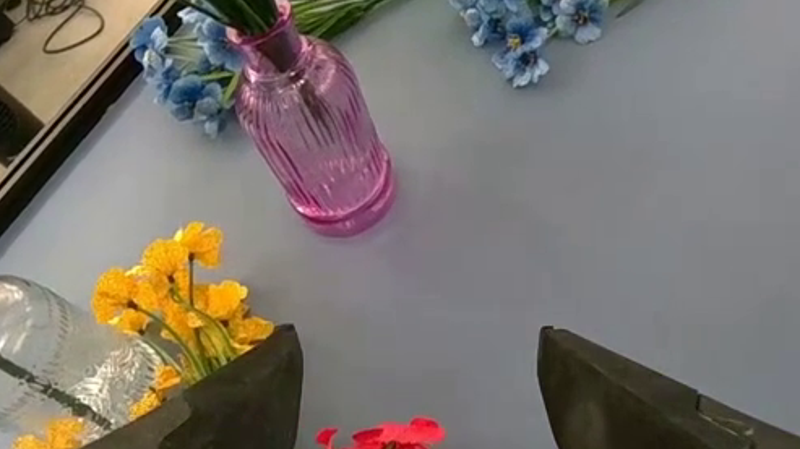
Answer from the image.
Going by the image alone, is the blue blossom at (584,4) on the right or the left of the pink vase?

right

The pink vase stays where it is. Does the blue blossom need to move up or down in the image to get there?

down

